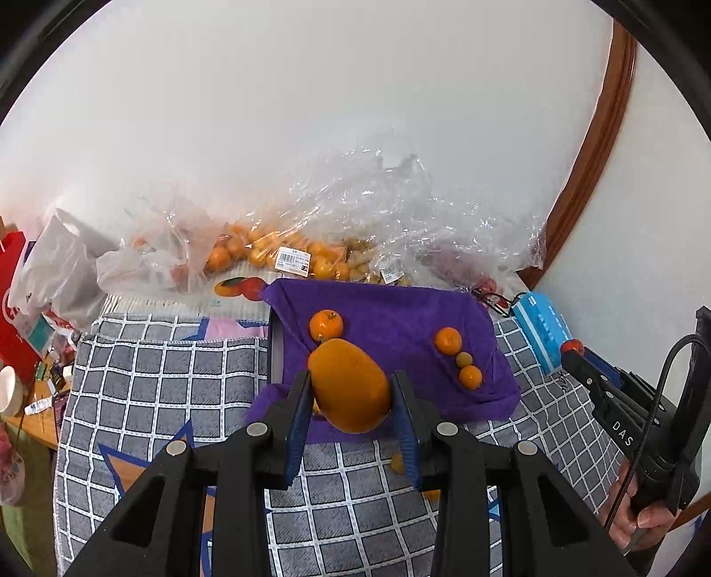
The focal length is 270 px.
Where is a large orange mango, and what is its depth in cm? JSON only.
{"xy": [351, 391], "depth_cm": 10.5}
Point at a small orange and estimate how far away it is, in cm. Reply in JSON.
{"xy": [448, 339], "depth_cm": 36.9}
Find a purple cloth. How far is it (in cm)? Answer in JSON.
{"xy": [393, 323], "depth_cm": 40.0}
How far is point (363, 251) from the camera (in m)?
0.447
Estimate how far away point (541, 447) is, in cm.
29.4
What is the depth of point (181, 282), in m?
0.327
